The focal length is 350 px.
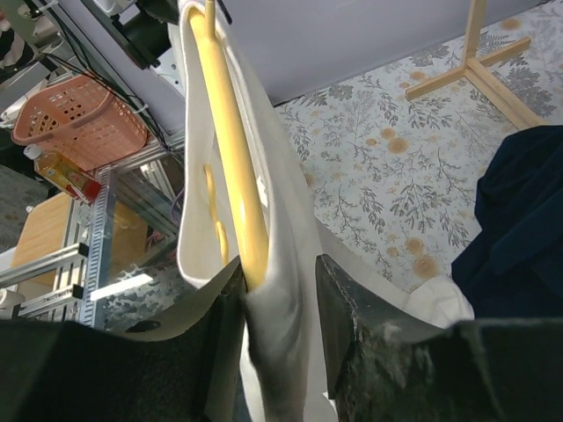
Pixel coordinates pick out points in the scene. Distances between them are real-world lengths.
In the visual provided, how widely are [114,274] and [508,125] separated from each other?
89.1 centimetres

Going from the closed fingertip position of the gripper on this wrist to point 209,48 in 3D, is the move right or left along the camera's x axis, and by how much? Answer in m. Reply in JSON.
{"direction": "left", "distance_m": 0.033}

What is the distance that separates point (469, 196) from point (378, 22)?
1.524ft

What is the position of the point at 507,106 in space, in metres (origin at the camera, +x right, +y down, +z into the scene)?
(0.423, -0.206, 0.648)

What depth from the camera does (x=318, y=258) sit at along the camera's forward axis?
134 millimetres

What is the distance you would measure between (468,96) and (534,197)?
336 millimetres

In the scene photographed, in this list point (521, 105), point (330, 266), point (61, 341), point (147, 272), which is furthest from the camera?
point (147, 272)

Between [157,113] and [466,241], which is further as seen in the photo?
[157,113]

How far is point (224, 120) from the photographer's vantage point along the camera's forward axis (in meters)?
0.141

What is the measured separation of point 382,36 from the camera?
81.7 cm

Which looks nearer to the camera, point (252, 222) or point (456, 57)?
point (252, 222)

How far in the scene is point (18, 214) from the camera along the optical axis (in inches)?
85.24

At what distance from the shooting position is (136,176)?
1049 mm

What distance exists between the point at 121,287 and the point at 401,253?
57.6 cm

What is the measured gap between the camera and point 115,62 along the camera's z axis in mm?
749

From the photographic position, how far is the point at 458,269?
21.25 inches

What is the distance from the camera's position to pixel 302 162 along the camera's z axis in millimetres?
755

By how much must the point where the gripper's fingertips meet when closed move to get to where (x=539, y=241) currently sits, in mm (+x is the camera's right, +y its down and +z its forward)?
(223, 4, 147)

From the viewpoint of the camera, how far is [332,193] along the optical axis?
0.691 meters

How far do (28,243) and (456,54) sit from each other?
61.85 inches

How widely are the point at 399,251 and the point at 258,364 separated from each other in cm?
51.0

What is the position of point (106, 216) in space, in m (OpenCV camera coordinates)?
(-0.450, 0.004, 0.861)

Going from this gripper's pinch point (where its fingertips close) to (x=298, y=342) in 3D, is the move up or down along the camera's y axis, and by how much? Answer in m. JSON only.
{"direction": "down", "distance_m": 0.032}

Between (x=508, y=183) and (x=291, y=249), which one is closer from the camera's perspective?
(x=291, y=249)

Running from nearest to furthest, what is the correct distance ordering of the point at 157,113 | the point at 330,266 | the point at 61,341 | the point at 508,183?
the point at 61,341, the point at 330,266, the point at 508,183, the point at 157,113

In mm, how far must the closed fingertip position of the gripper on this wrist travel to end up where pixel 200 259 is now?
73

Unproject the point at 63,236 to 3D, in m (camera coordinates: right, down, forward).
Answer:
(-0.573, 0.055, 0.885)
